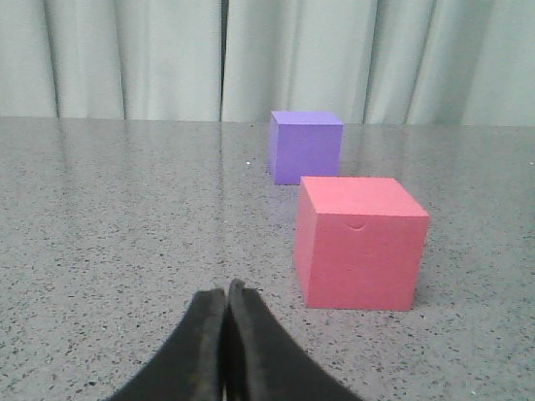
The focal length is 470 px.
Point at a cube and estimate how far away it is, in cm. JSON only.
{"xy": [361, 227], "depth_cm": 25.2}
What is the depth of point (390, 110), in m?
0.708
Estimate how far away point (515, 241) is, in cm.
35.8
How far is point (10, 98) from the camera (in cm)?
68.8
